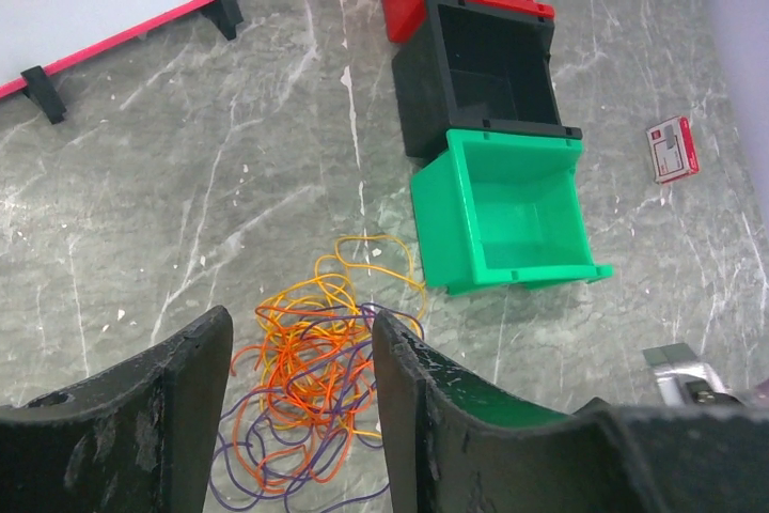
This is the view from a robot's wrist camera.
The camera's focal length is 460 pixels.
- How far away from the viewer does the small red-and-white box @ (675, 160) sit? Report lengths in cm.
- About 53.1 centimetres
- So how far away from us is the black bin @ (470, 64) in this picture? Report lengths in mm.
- About 463 millimetres
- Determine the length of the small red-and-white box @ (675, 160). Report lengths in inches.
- About 2.8 inches
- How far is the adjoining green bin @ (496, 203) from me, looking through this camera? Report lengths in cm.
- About 45.1 centimetres
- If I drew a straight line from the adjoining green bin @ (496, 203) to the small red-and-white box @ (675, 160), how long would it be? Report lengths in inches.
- About 10.3 inches
